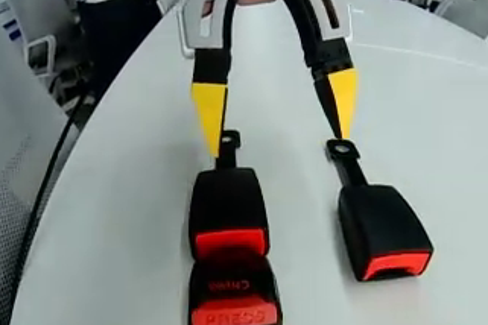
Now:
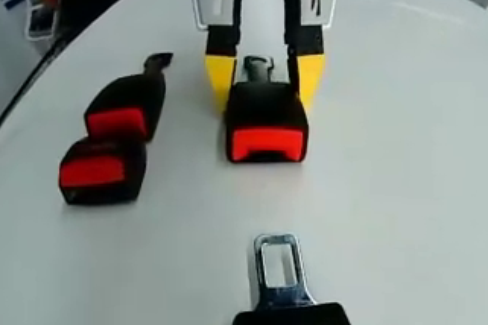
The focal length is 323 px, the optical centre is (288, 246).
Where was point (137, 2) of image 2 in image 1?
[155, 52]
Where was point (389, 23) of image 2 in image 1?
[419, 79]
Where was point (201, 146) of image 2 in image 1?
[318, 262]
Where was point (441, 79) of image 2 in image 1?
[484, 148]
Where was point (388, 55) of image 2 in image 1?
[435, 124]
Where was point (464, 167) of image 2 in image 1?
out of view
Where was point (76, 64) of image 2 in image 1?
[114, 134]
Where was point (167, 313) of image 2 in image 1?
out of view
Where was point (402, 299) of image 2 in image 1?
out of view
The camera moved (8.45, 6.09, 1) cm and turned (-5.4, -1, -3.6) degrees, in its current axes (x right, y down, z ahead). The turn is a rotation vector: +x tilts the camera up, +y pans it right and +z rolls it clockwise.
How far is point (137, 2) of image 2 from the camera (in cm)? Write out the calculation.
In image 1: (155, 52)
Lens distortion: too large to triangulate
Estimated depth ≈ 47.4 cm
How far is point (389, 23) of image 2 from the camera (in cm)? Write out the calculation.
In image 1: (419, 79)
Lens distortion: too large to triangulate
Estimated depth ≈ 44.0 cm
